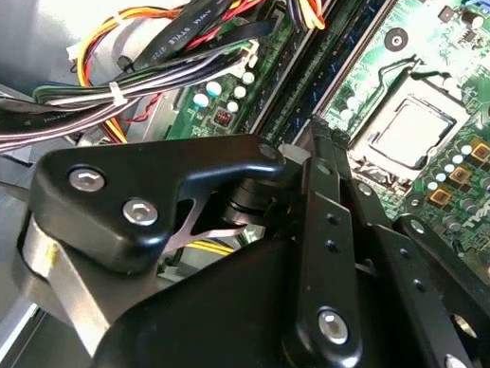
- I want to know how far the processor socket at (419,119) is from the motherboard at (452,66).
- approx. 1.2in
- Can I get the width of the processor socket?
- approx. 2.5in
